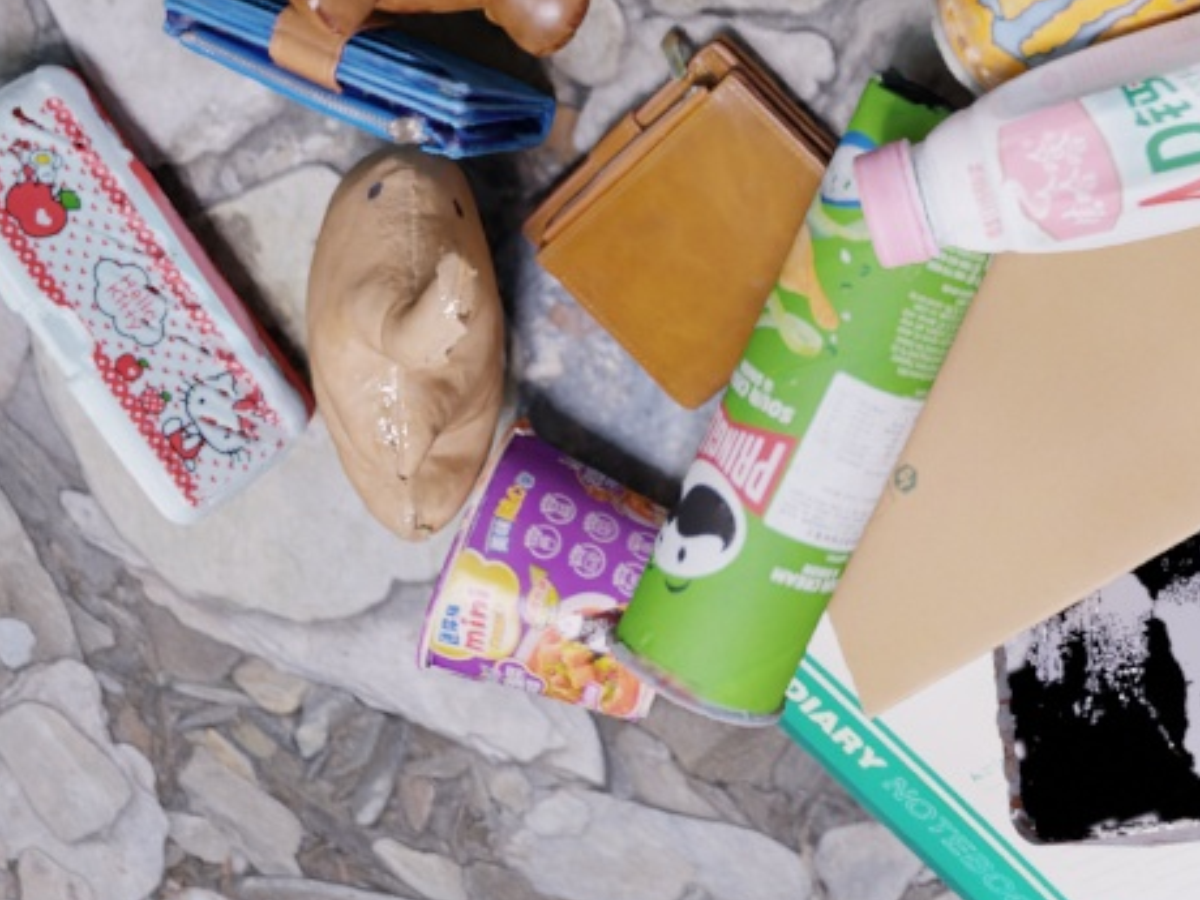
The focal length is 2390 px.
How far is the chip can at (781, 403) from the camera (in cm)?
86.5
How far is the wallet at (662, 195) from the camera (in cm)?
93.1
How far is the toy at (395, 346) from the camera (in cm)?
91.5
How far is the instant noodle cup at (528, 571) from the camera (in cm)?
99.8
